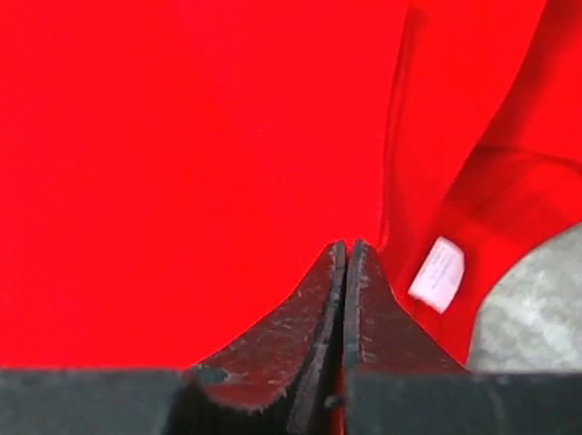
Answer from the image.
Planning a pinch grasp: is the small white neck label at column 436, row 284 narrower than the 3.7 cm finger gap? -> yep
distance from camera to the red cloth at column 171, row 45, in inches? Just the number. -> 11.7
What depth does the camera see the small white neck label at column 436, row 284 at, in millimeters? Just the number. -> 259
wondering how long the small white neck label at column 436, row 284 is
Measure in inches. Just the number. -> 1.1
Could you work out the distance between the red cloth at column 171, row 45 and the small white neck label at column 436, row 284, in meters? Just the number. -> 0.165
